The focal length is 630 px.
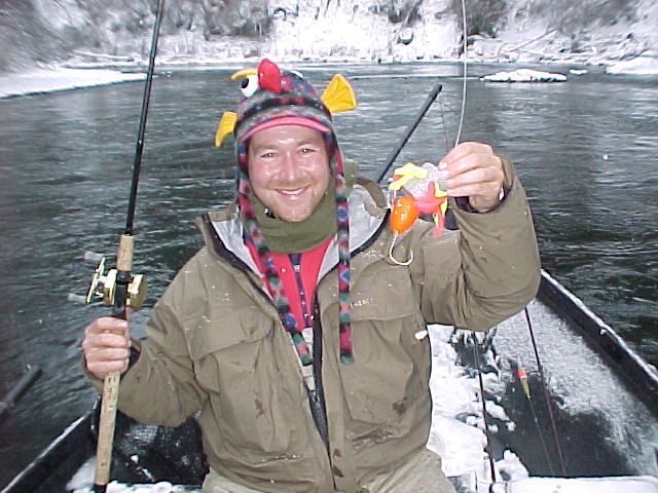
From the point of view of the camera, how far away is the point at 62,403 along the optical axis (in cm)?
616

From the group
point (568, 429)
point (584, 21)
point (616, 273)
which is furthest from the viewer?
point (584, 21)

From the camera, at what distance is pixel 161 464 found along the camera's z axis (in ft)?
12.5

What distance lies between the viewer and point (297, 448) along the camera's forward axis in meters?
2.34

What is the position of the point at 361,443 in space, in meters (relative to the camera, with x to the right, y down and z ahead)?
(0.12, 0.74, 2.36)

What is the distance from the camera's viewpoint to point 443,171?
205cm

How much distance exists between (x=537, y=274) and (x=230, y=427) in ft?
4.24

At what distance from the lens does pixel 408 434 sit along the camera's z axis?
244 centimetres

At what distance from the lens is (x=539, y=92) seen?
30.8 metres

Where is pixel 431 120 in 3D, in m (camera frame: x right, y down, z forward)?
(3.57, -4.39, 21.86)

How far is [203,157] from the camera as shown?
17.0m

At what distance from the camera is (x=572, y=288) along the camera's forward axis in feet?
28.1

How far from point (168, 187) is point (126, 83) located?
28222mm

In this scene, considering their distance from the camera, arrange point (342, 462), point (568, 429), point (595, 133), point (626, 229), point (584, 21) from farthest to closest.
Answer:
point (584, 21), point (595, 133), point (626, 229), point (568, 429), point (342, 462)

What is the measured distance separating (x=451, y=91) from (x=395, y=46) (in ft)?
108

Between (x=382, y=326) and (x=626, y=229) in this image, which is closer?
(x=382, y=326)

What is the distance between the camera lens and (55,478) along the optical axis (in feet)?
11.6

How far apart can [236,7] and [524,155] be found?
6068 centimetres

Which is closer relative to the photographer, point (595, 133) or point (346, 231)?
point (346, 231)

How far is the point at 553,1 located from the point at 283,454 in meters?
66.4

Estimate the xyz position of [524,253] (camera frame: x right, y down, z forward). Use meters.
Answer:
(0.69, 0.02, 2.21)

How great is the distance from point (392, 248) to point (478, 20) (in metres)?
60.6

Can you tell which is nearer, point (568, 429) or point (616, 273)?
point (568, 429)
